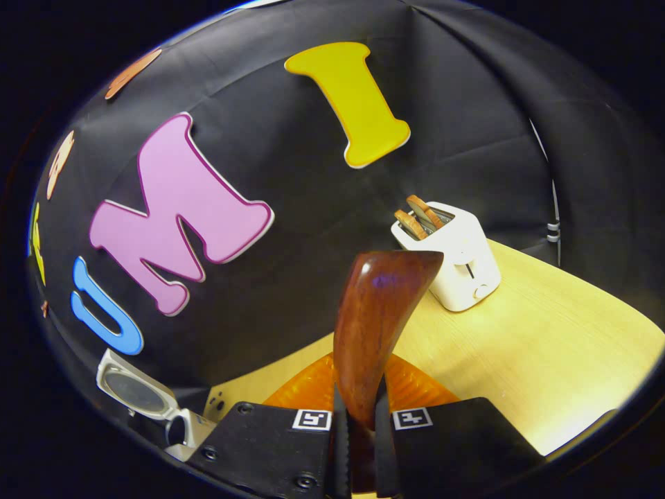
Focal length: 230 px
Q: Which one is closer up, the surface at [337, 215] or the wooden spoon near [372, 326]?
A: the wooden spoon near [372, 326]
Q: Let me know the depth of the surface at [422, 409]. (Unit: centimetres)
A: About 5.7 cm.
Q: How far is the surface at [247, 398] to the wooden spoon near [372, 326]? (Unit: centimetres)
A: Around 69.0 cm.
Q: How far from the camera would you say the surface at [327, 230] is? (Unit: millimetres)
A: The surface at [327, 230] sits about 416 mm away.
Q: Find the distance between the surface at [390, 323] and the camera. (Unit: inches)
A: 2.8 in or so.
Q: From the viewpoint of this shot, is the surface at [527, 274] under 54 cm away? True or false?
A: True
